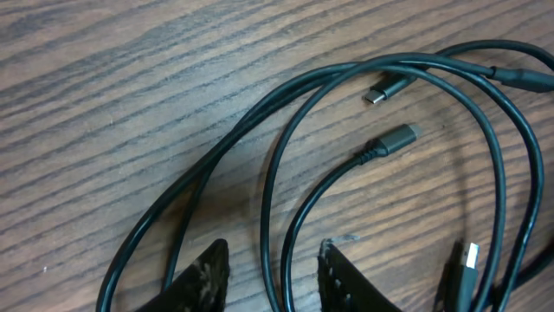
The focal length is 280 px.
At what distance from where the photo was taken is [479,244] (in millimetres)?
162

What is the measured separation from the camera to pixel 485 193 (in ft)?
0.540

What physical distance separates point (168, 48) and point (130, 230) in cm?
8.6

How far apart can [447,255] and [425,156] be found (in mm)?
58

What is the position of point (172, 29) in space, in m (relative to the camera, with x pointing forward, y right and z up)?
(0.134, -0.050, 0.061)

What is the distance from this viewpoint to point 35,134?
12.1cm

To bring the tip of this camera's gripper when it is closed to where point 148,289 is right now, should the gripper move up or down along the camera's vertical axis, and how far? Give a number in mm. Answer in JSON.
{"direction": "down", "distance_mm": 27}

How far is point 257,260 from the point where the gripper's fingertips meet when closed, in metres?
0.046

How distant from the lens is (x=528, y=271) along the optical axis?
0.167 meters

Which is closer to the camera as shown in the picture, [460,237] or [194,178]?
[194,178]

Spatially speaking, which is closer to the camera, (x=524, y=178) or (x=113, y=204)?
(x=113, y=204)

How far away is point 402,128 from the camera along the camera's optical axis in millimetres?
150

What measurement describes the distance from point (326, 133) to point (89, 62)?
11.7 cm

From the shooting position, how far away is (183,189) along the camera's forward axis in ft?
0.426

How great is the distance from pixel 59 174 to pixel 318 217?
121 millimetres

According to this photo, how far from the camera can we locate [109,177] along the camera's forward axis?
4.96 inches

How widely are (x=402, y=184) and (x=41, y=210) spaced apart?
0.570ft

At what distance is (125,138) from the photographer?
128mm

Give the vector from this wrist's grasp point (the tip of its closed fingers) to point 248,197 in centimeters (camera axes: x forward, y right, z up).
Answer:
(4.2, -1.4, 1.4)

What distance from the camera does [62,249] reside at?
0.398 feet

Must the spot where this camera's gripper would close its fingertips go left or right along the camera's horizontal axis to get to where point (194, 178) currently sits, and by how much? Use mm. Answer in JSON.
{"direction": "left", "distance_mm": 38}

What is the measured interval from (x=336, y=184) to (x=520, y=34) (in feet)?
0.506

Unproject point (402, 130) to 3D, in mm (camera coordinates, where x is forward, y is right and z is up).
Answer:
(149, 66, 14)

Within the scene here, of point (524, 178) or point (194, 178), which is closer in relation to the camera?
point (194, 178)

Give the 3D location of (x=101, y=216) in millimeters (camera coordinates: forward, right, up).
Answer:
(125, -79, -27)
